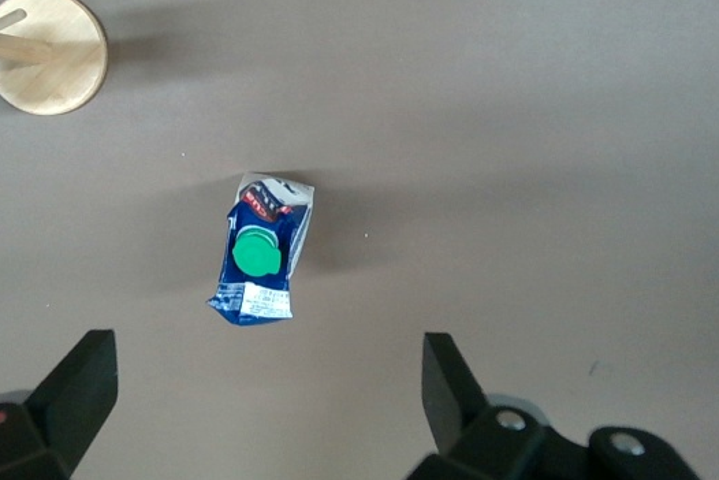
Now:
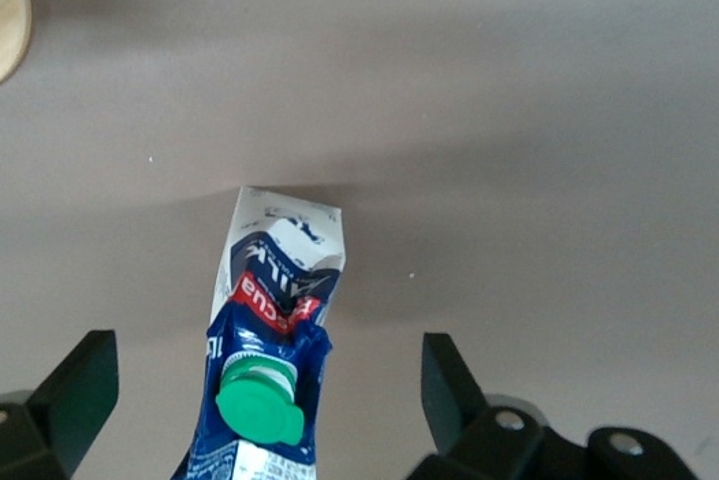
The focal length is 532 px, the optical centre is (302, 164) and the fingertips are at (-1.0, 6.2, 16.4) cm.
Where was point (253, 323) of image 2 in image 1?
[253, 214]
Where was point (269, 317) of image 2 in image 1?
[262, 215]
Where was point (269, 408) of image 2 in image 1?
[261, 252]
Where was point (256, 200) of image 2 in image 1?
[255, 175]
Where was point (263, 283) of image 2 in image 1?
[259, 200]
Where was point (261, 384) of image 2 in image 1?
[257, 238]
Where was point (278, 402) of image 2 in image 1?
[266, 247]
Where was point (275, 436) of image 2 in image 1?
[265, 270]
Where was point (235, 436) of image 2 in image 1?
[243, 276]
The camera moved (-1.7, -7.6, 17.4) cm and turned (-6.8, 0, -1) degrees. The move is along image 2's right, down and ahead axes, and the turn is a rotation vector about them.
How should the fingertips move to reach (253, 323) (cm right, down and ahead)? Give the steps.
Match in image 1: (253, 214)
Lens distortion: small
Without the rotation = (253, 214) rotated by (6.8, 0, 1) degrees = (253, 150)
Shift in y = 150 - 323 = -173 px
Pixels from centre = 150 - 164 = -14 px
Depth = (focal length * move down - pixels from centre * move ahead) / shift = (532 * (-7.6) - (-14) * 17.4) / (-173) = (-4043.2 - (-243.6)) / (-173) = -3799.6 / (-173) = 22.0 cm
Right of the camera = (x - centre x) * depth / focal length = (253 - 302) * 22.0 / 532 = -2.0 cm
Down from the camera = (y - centre y) * depth / focal length = (323 - 164) * 22.0 / 532 = 6.6 cm
From the fingertips = (right, down, depth) - fingertips = (-2.0, 6.6, 22.0) - (-1.0, 6.2, 16.4) = (-1.0, 0.4, 5.6) cm
Between the fingers? no
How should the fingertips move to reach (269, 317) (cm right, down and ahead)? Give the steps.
Match in image 1: (262, 215)
Lens distortion: small
Without the rotation = (262, 215) rotated by (6.8, 0, 1) degrees = (262, 151)
Shift in y = 151 - 317 = -166 px
Pixels from centre = 151 - 164 = -13 px
Depth = (focal length * move down - pixels from centre * move ahead) / shift = (532 * (-7.6) - (-13) * 17.4) / (-166) = (-4043.2 - (-226.2)) / (-166) = -3817 / (-166) = 23.0 cm
Right of the camera = (x - centre x) * depth / focal length = (269 - 302) * 23.0 / 532 = -1.4 cm
Down from the camera = (y - centre y) * depth / focal length = (317 - 164) * 23.0 / 532 = 6.6 cm
From the fingertips = (right, down, depth) - fingertips = (-1.4, 6.6, 23.0) - (-1.0, 6.2, 16.4) = (-0.4, 0.4, 6.6) cm
Between the fingers? no
